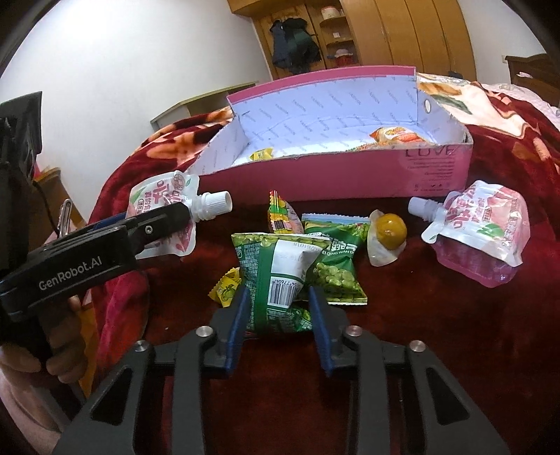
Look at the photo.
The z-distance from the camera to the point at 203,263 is 19.3 cm.
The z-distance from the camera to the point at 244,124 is 30.4 cm.
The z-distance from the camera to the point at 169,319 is 14.7 cm.
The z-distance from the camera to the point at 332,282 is 12.6 cm.
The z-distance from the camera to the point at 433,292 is 10.6 cm.
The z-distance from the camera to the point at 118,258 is 7.3 cm.
